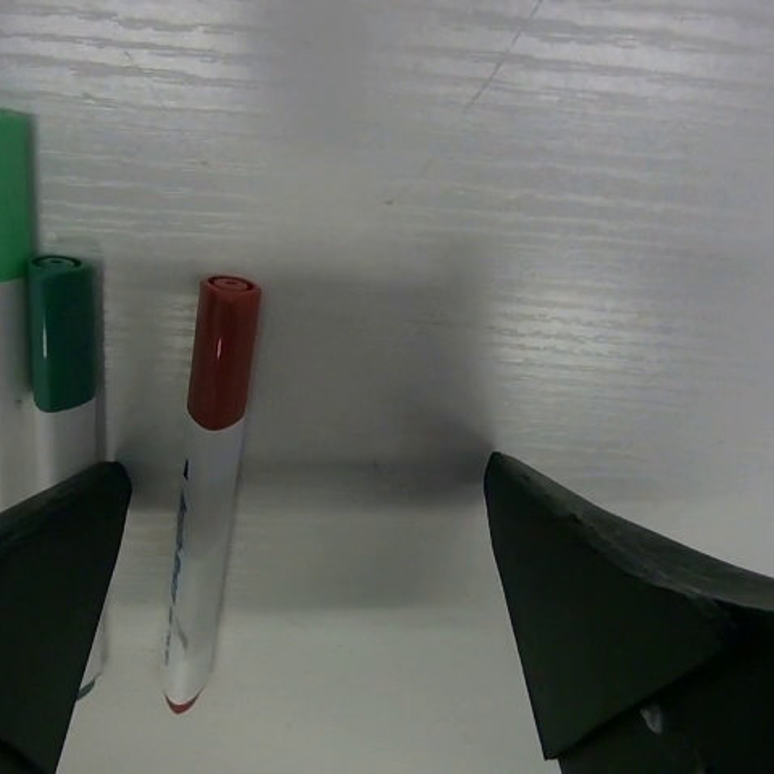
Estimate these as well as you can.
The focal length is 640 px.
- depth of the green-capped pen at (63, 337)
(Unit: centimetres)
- 12.6 centimeters
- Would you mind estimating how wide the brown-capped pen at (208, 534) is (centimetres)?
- 1.3 centimeters
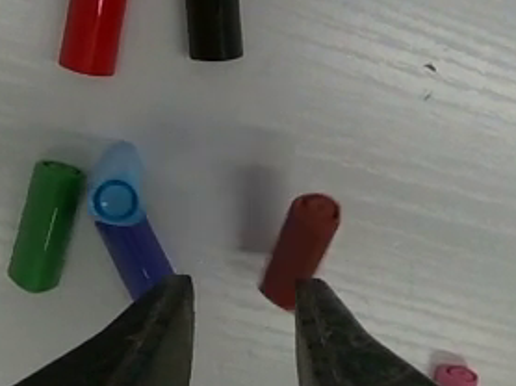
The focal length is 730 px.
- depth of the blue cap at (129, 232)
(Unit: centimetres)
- 17.8 centimeters
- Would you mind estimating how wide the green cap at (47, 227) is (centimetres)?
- 1.2 centimeters
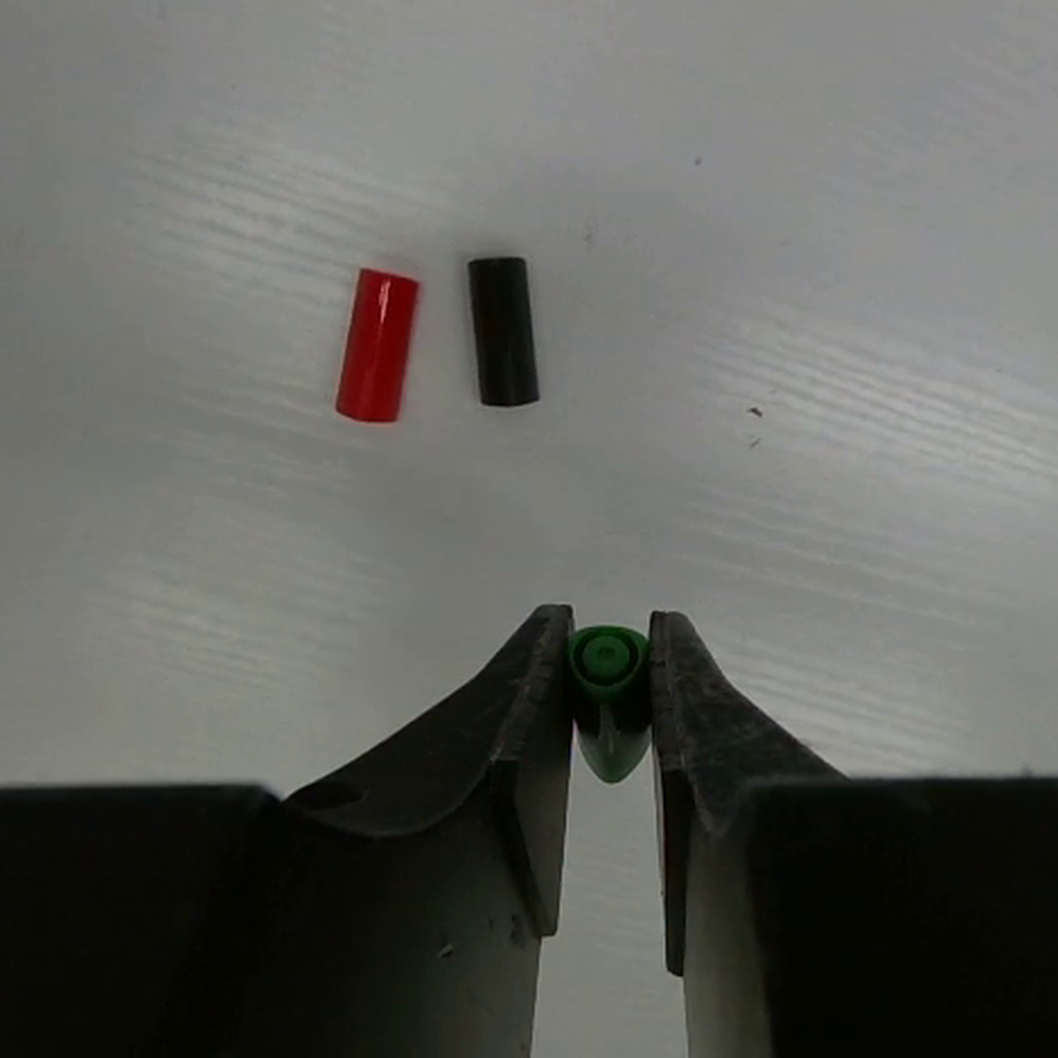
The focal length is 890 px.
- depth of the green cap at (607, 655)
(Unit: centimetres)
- 12.6 centimeters
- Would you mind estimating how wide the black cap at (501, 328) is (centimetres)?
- 1.2 centimeters
